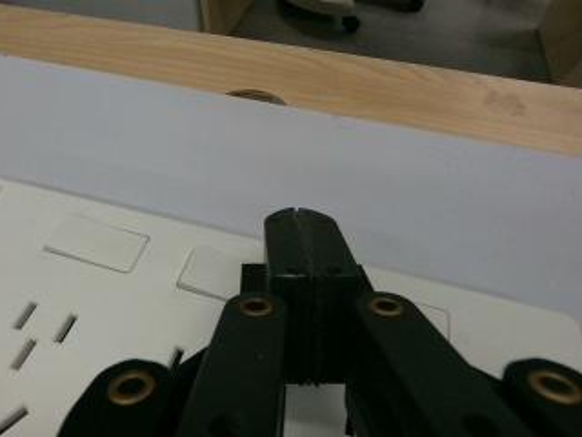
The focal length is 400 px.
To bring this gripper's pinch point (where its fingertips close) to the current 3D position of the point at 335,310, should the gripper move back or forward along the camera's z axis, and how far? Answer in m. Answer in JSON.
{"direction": "back", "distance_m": 0.037}

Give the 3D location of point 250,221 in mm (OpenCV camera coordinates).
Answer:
(-17, 1, 158)

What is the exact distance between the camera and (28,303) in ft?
0.338

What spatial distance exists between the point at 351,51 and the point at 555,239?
1.521 meters

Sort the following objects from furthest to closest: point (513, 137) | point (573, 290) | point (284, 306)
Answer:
point (513, 137) > point (573, 290) > point (284, 306)

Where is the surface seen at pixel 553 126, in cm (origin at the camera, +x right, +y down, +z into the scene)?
(15.5, -5.4, 24.4)

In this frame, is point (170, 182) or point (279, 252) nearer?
point (279, 252)

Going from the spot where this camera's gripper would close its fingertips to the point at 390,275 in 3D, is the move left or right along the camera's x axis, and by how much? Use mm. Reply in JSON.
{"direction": "right", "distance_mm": 28}

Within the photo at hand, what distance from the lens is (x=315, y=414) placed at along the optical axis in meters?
0.076

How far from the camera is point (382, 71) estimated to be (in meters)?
0.272

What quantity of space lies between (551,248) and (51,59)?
315 mm

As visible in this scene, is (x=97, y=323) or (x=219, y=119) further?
(x=219, y=119)

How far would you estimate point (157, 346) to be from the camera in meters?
0.098

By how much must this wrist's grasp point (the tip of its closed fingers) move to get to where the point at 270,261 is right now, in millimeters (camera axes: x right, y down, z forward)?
(-5, 2, -30)

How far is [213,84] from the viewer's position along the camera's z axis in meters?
0.256

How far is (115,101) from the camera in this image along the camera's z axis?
0.666 ft

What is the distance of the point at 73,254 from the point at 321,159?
11.2 centimetres

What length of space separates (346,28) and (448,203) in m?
1.668

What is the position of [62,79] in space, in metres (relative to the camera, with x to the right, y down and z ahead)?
(-0.129, -0.079, 0.213)

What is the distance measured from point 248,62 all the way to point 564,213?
8.12 inches

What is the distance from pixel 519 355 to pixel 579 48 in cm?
159.9

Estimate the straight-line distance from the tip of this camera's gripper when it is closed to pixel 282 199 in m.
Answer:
0.056

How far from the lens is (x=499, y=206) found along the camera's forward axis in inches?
6.71

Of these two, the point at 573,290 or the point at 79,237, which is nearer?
the point at 79,237

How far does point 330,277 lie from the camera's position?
0.076 meters

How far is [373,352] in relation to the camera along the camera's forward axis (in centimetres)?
6.2

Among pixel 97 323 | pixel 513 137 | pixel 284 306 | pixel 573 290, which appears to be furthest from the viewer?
pixel 513 137
